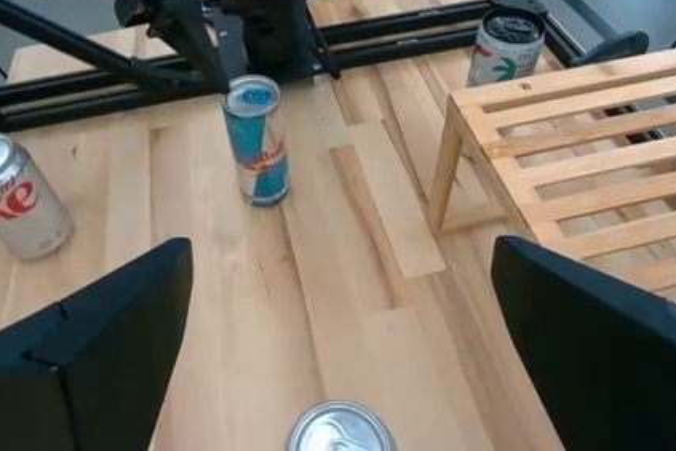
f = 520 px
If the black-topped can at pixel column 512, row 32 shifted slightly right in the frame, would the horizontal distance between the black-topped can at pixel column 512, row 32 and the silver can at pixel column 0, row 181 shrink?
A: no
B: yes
A
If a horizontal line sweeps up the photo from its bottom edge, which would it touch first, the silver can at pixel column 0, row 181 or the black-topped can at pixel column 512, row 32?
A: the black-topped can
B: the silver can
B
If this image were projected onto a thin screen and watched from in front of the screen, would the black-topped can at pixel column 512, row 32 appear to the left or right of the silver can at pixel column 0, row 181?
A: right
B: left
A
